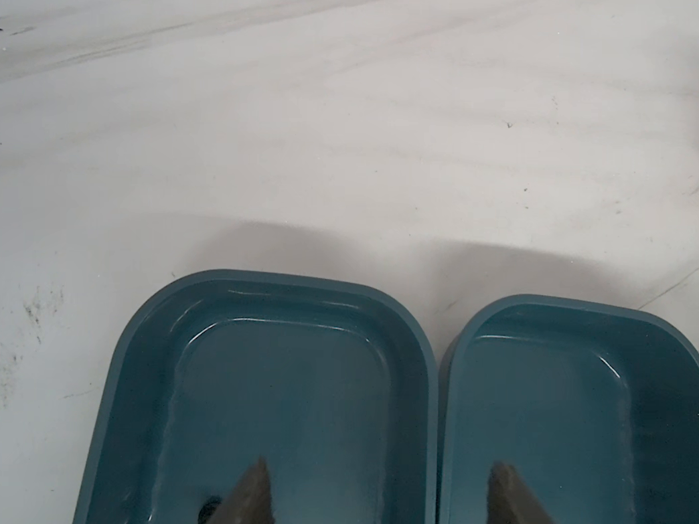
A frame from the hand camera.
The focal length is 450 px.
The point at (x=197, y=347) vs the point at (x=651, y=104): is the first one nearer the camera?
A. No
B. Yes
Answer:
B
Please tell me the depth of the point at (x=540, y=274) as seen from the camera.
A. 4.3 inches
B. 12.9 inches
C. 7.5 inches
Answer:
B
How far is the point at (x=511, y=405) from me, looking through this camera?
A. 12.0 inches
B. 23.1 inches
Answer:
A
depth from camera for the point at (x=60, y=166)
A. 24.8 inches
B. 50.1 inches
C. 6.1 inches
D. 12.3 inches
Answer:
D
